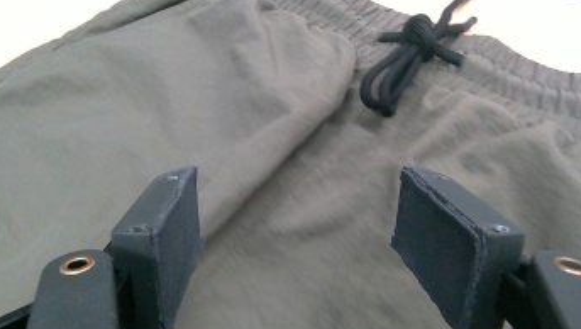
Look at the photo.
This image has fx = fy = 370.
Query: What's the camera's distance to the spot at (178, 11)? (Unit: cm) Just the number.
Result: 25.9
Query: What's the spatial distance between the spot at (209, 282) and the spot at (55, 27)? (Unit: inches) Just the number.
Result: 9.8
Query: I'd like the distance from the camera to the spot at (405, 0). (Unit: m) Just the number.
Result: 0.274
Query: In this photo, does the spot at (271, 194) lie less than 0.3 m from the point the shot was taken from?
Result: yes
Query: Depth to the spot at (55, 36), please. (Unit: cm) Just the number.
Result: 27.3
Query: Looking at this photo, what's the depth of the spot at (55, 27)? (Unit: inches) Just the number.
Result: 10.9
